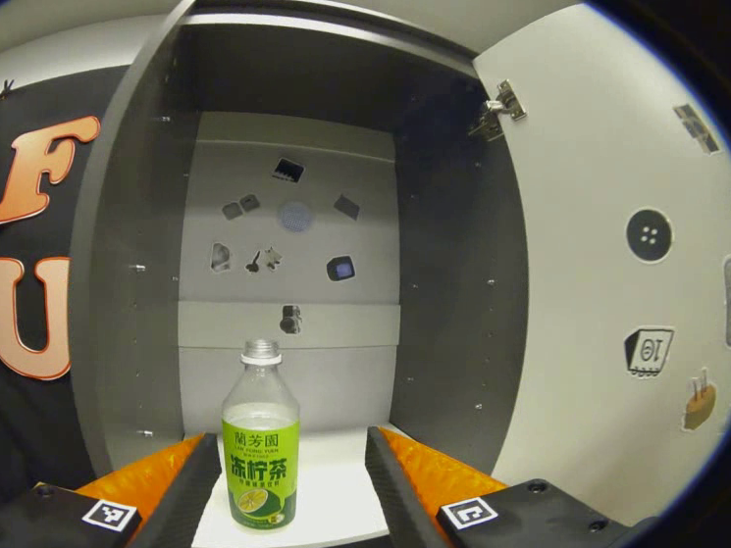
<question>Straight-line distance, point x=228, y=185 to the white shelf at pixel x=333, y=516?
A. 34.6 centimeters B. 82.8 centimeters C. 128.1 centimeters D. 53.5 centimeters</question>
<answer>D</answer>
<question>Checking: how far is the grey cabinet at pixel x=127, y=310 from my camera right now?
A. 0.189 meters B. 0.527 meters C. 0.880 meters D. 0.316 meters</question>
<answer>A</answer>
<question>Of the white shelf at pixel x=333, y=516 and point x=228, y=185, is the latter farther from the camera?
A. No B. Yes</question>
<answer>B</answer>
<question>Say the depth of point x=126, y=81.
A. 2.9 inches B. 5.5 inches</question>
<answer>B</answer>
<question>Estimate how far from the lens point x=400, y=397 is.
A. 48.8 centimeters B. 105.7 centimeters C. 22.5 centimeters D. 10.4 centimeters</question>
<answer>A</answer>
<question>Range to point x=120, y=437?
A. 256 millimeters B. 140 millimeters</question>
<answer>B</answer>
